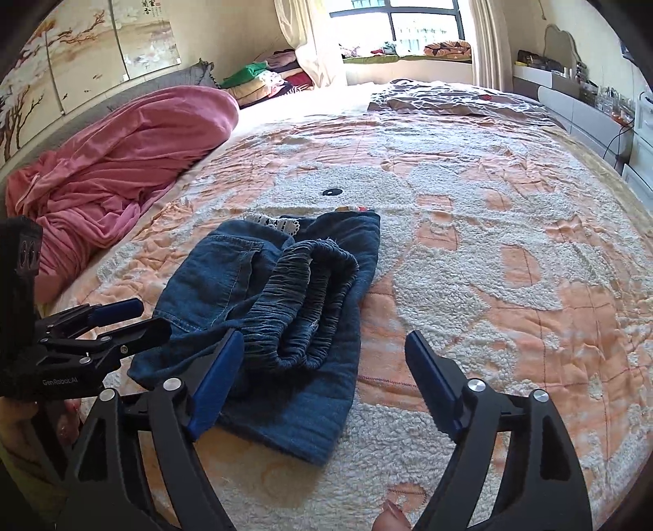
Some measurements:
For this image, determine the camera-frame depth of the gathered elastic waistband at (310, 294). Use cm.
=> 17.4 centimeters
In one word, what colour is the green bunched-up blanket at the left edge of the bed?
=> Pink
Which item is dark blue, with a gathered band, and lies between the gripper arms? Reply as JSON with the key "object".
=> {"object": "folded denim garment"}
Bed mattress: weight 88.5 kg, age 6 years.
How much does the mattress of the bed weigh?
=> 88.5 kg
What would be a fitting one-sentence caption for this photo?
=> Black grippers reach toward a folded denim garment on a bed in a sunlit bedroom.
